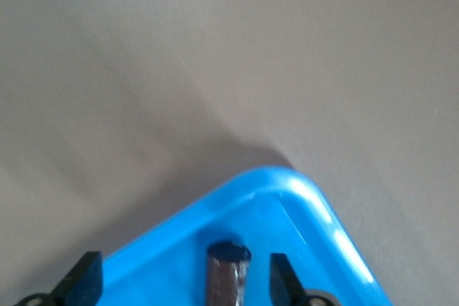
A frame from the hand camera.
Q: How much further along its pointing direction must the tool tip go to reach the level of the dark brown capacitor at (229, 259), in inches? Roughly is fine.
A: Estimated 1 in.
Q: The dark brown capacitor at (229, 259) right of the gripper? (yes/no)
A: yes
